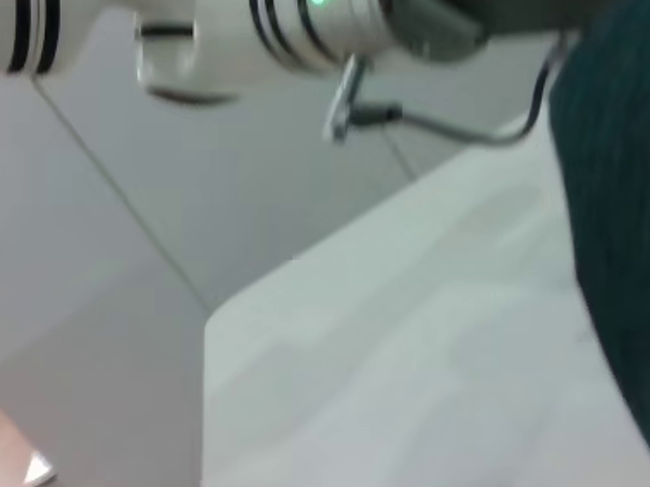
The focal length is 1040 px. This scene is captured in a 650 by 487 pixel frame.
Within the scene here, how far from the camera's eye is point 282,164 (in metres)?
1.429

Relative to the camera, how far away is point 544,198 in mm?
582

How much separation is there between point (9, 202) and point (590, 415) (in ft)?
3.832

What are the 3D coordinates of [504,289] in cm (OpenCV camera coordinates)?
(9.0, 2.3, 52.0)

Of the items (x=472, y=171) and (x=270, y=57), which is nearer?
(x=270, y=57)

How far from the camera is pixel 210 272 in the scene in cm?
148.7

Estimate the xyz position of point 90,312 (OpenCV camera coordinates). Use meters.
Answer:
(-0.336, 0.099, 1.510)

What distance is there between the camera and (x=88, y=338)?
1.531 meters

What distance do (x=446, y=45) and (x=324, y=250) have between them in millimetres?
364

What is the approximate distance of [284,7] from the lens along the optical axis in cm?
39.2

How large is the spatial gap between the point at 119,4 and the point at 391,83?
3.141 ft

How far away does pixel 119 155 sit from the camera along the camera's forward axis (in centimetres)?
141.2

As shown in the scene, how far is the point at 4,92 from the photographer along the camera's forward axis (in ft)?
4.487

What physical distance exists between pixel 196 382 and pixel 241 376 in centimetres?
97.7

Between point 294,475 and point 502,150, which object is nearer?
point 294,475

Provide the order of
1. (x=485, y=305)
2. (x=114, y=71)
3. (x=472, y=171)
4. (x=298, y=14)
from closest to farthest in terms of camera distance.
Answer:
(x=298, y=14), (x=485, y=305), (x=472, y=171), (x=114, y=71)

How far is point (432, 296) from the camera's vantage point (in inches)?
22.10

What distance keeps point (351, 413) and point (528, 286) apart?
107 millimetres

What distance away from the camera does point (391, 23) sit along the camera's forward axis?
0.360 metres

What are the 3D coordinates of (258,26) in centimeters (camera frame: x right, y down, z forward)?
(-2.6, -8.4, 40.6)

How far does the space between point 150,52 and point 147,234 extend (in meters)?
1.019

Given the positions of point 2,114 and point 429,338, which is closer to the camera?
point 429,338

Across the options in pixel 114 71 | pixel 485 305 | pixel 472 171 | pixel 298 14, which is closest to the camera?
pixel 298 14
